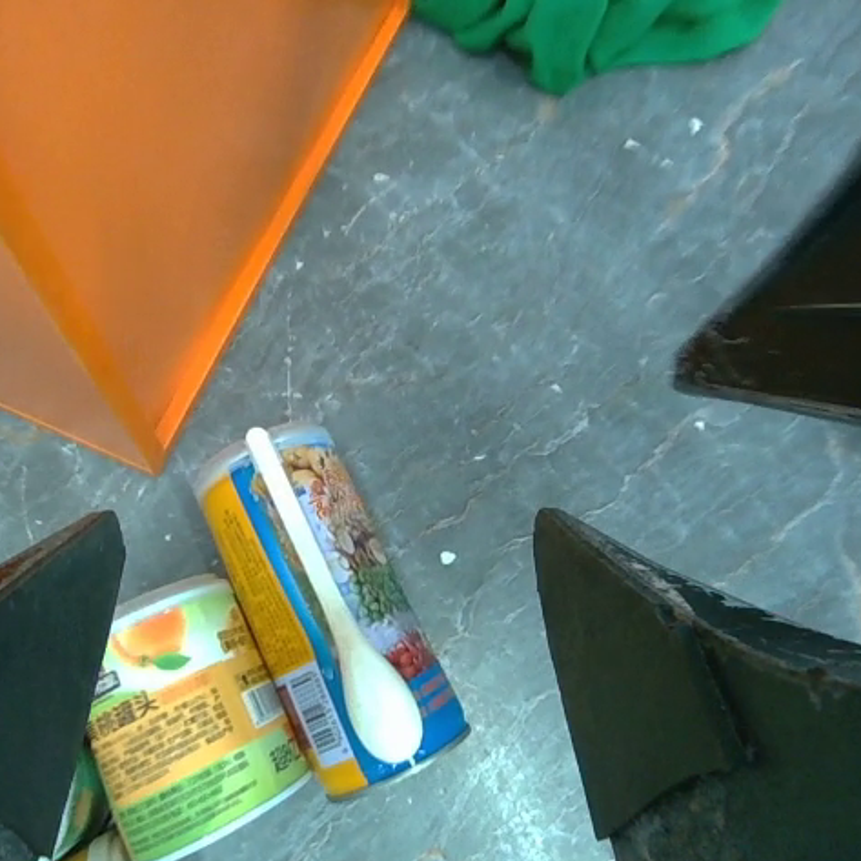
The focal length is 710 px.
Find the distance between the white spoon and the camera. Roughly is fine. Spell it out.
two hundred forty-nine millimetres
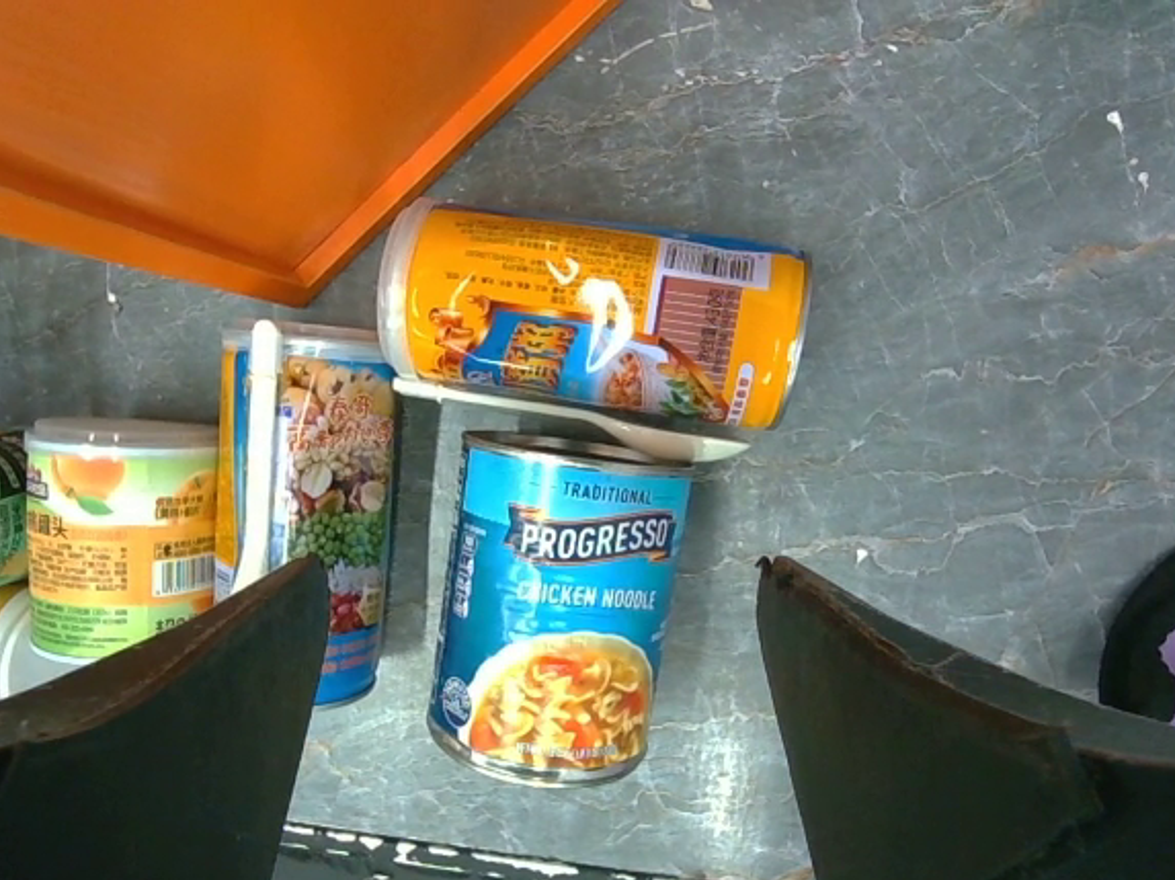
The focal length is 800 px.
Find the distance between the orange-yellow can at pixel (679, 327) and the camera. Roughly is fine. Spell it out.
two hundred sixty-three millimetres
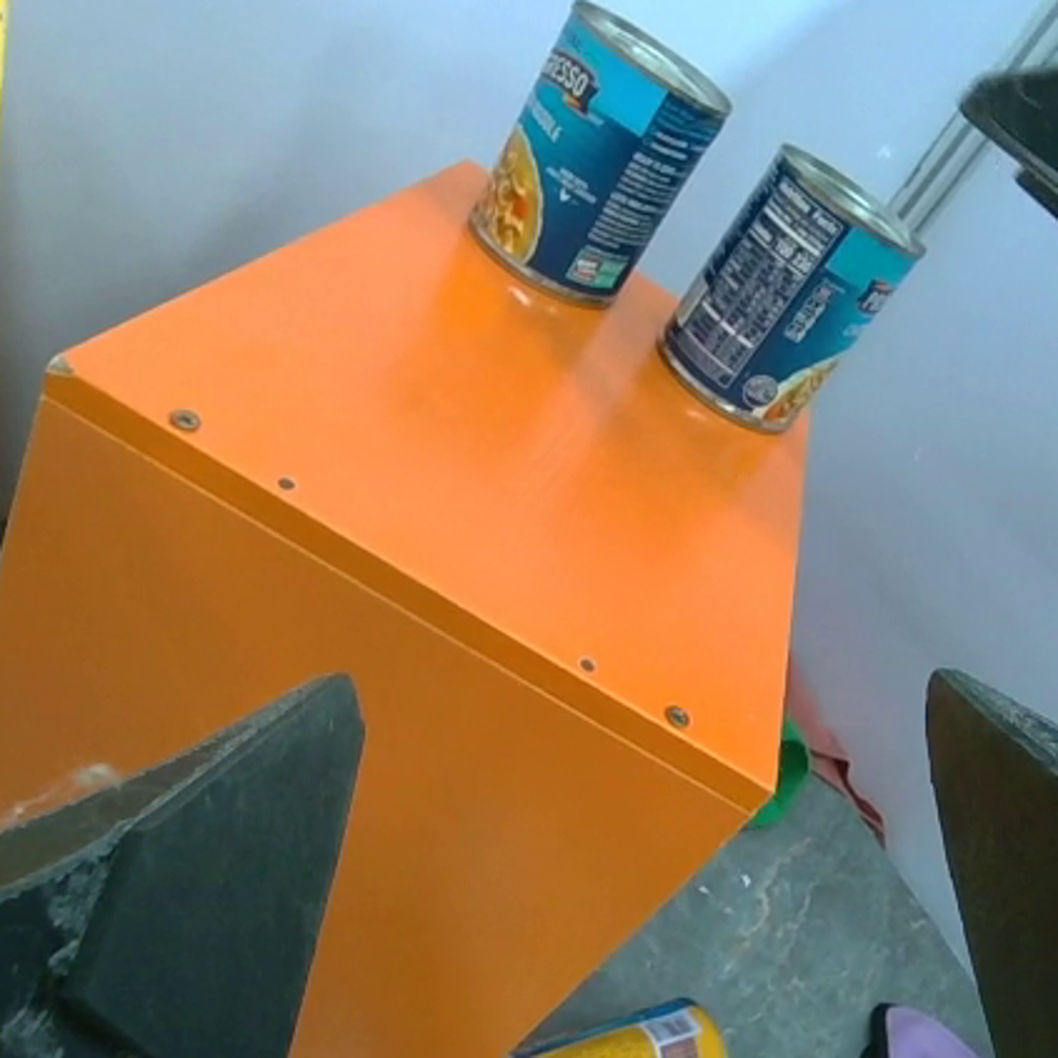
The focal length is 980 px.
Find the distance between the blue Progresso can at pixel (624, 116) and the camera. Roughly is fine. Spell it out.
four hundred twenty-three millimetres
